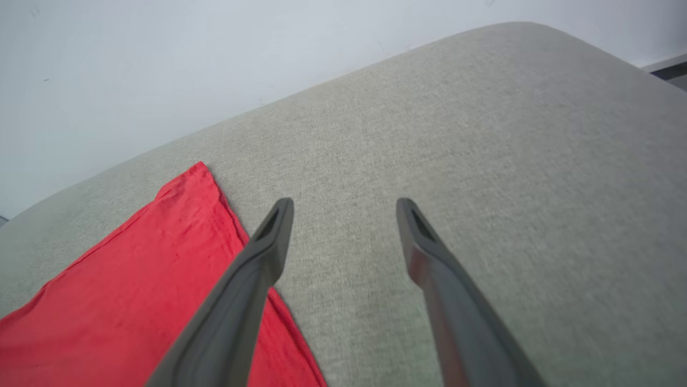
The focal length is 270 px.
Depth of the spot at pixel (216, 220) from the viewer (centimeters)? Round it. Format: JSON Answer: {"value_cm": 23}
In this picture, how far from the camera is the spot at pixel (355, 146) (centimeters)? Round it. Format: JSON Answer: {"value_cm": 24}
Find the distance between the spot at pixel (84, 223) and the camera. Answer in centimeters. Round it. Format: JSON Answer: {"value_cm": 32}
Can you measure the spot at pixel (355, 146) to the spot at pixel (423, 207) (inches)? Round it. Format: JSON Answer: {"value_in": 4}
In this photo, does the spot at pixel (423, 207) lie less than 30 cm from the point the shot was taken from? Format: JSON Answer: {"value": true}
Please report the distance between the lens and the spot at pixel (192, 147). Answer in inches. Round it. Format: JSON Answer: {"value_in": 15}
